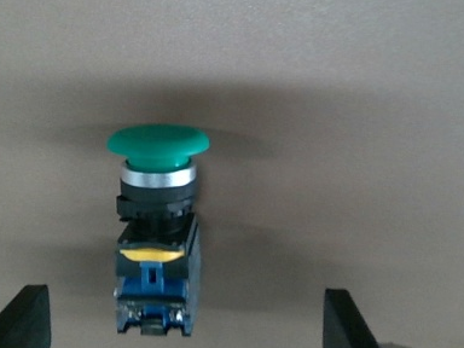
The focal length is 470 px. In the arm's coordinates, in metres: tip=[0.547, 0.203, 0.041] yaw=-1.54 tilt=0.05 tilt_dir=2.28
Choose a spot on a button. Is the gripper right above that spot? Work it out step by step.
Button: pixel (156, 225)
Going straight down, the gripper lands at: (194, 279)
Error right in the picture ≈ -0.015 m
Error up in the picture ≈ 0.021 m
Picture right, in the arm's axes = (cos(yaw), sin(yaw)) = (cos(-1.54), sin(-1.54)) = (0.031, -1.000)
Picture up, in the arm's axes = (-sin(yaw), cos(yaw)) = (1.000, 0.031)
Move = error right × picture right + error up × picture up = -0.015 × (0.031, -1.000) + 0.021 × (1.000, 0.031) = (0.021, 0.016) m
Target = tip + move = (0.547, 0.203) + (0.021, 0.016) = (0.568, 0.219) m
Distance to move = √(0.021² + 0.016²) = 0.026 m
Lined up (within 0.02 m)? 0.026 ≥ 0.02, so no
